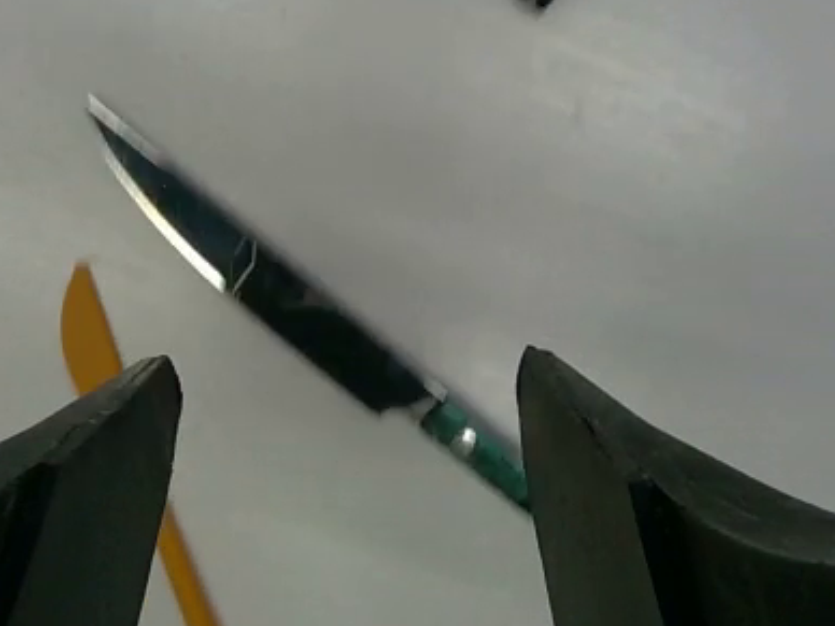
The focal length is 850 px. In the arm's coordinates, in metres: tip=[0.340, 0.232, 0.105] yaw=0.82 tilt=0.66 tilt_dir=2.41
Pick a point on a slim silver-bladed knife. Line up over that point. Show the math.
Slim silver-bladed knife: pixel (222, 248)
Spot straight below the gripper: (363, 270)
Error right in the picture: about -0.037 m
Error up in the picture: about 0.006 m
Picture right, in the arm's axes = (cos(yaw), sin(yaw)) = (cos(0.82), sin(0.82)) = (0.682, 0.731)
Picture up, in the arm's axes = (-sin(yaw), cos(yaw)) = (-0.731, 0.682)
Move = error right * picture right + error up * picture up = -0.037 * (0.682, 0.731) + 0.006 * (-0.731, 0.682) = (-0.030, -0.023) m
Goal = tip + move = (0.340, 0.232) + (-0.030, -0.023) = (0.310, 0.209) m
Length of the move = sqrt((-0.030)^2 + (-0.023)^2) = 0.038 m
Lined up to begin with (within 0.02 m)? 0.038 >= 0.02, so no
